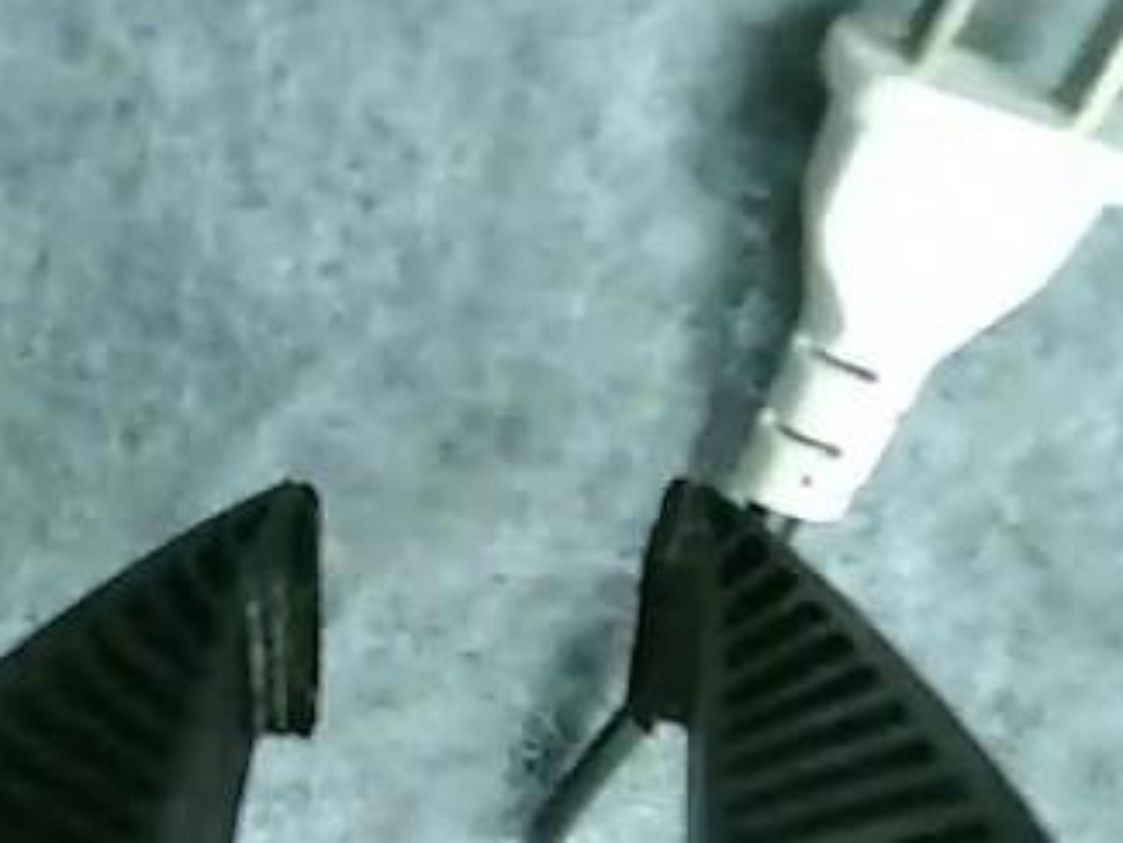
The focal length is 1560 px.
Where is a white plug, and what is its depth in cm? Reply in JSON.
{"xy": [955, 181], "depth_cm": 11.1}
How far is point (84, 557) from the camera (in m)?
0.14
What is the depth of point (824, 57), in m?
0.12
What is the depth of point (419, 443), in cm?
13.4
